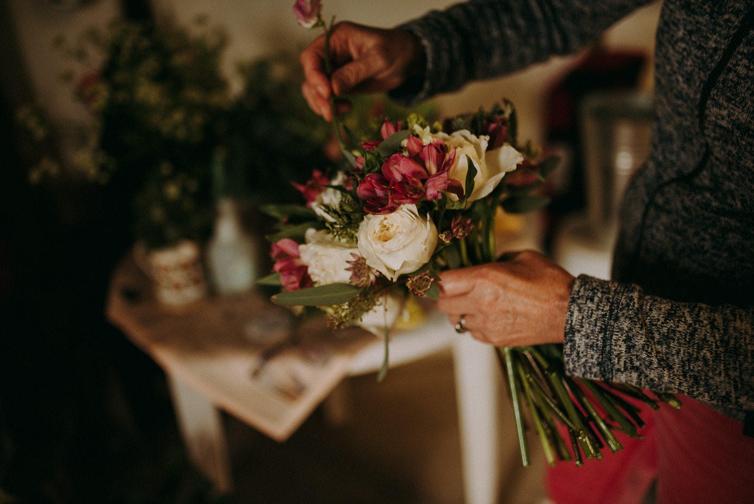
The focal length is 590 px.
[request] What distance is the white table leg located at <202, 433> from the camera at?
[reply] It's 0.851 m away.
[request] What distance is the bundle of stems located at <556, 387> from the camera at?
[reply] It's 0.510 m away.
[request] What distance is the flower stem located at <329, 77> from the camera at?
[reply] It's 0.507 m away.
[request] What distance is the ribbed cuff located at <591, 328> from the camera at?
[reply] It's 0.437 m away.
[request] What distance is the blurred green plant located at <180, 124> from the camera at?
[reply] It's 0.855 m away.
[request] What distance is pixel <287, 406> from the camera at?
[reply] It's 0.716 m away.
